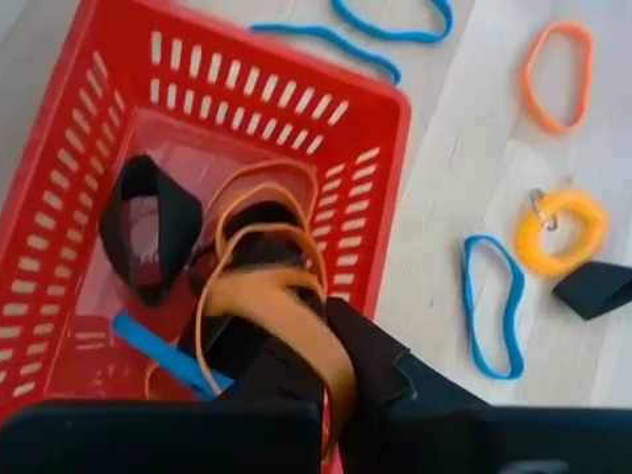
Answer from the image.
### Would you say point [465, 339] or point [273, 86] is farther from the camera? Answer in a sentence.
Comparing point [465, 339] with point [273, 86], the object at greater depth is point [465, 339].

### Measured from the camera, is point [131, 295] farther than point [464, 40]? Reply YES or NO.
NO.

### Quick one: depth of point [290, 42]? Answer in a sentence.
The range from the camera to point [290, 42] is 21 cm.

